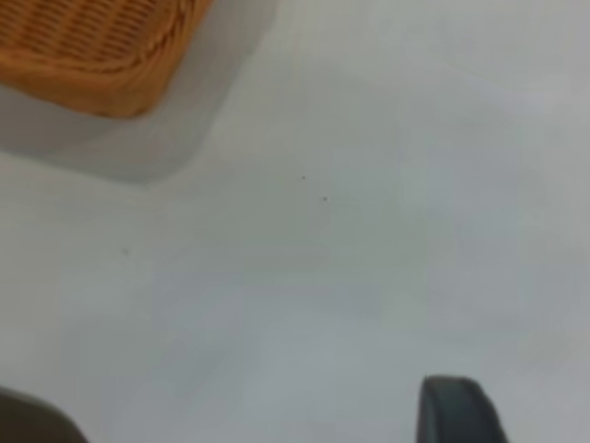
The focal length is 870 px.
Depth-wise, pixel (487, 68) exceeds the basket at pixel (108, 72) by 12.9 centimeters.
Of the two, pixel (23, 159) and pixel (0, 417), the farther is pixel (0, 417).
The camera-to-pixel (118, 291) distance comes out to 43.8 centimeters.
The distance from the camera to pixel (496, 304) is 44.8 centimeters.
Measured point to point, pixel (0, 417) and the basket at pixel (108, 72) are 97.7 centimeters apart.
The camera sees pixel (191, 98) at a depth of 49.1 centimeters.
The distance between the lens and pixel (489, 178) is 48.0 centimeters.
